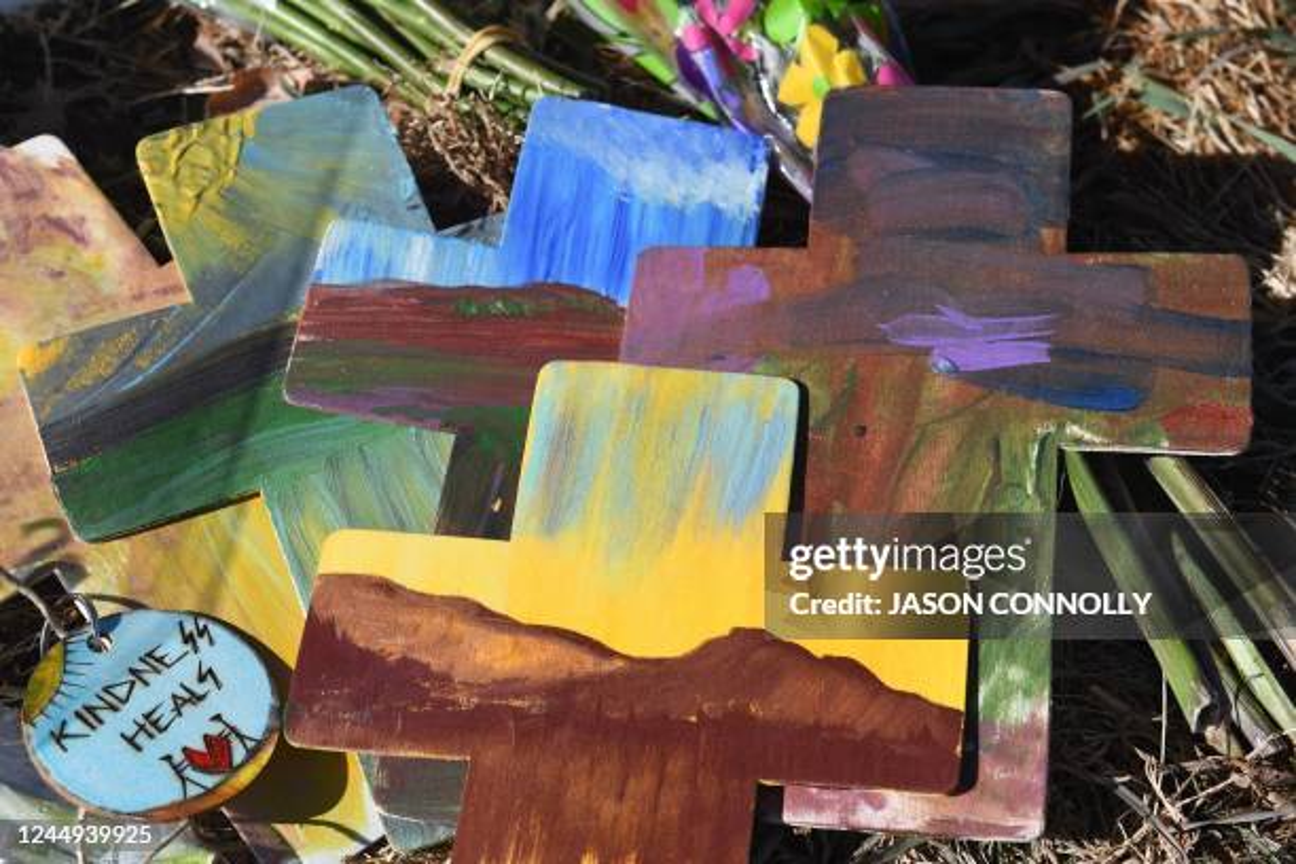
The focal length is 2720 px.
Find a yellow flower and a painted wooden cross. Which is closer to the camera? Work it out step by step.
Yellow flower: pixel (818, 79), depth ≈ 87.4 cm
Painted wooden cross: pixel (960, 369), depth ≈ 78.6 cm
Depths: 78.6 < 87.4
Answer: painted wooden cross
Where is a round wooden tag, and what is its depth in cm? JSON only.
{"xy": [151, 714], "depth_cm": 79.3}
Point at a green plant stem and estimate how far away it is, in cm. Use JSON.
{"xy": [1142, 579], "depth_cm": 79.6}
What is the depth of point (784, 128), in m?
0.89
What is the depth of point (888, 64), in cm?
88.0
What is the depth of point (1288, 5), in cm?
93.6
